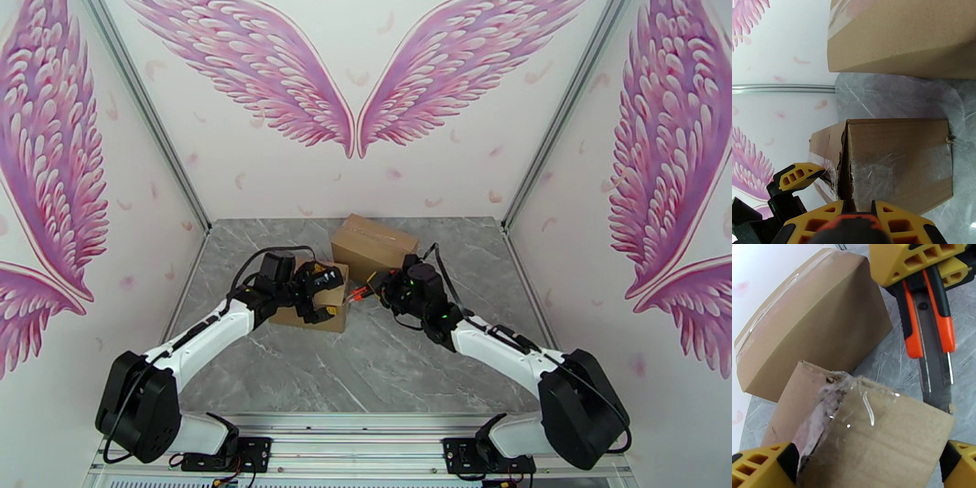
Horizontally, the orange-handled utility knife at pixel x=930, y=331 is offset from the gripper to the right.
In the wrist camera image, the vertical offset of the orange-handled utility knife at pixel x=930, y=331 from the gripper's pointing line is 6.1 centimeters up.
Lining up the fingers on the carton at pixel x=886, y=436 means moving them 0.6 centimeters right and 1.4 centimeters up.
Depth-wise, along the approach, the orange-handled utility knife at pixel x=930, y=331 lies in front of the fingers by 3.5 centimeters.
